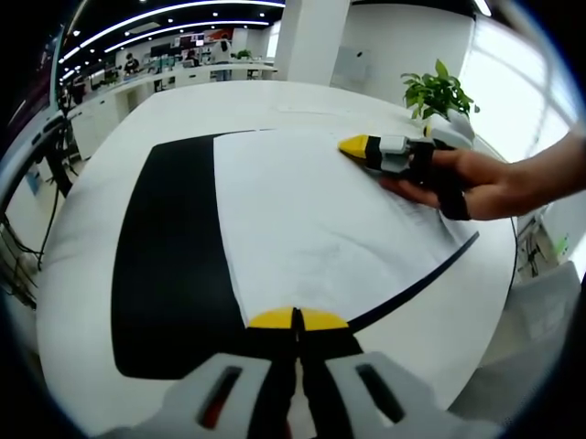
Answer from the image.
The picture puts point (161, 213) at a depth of 15.8 centimetres.
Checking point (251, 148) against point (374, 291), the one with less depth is point (374, 291).
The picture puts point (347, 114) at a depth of 49.5 centimetres.
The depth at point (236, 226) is 16.2 centimetres.
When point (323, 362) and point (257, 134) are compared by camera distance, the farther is point (257, 134).
